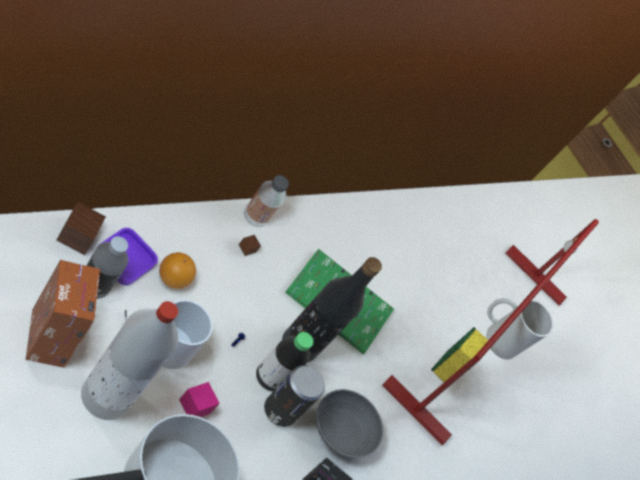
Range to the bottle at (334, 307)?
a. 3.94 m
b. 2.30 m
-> b.
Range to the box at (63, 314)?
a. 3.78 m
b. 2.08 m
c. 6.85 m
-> b.
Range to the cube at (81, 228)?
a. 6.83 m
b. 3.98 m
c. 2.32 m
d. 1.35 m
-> c.
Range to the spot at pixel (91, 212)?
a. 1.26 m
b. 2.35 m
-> b.
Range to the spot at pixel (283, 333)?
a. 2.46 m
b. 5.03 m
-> a.
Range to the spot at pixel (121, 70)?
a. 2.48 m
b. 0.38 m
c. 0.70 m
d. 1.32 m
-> a.
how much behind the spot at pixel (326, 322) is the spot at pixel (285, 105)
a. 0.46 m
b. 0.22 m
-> a.
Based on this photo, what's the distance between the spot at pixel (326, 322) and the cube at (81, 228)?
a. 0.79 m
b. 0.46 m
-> b.
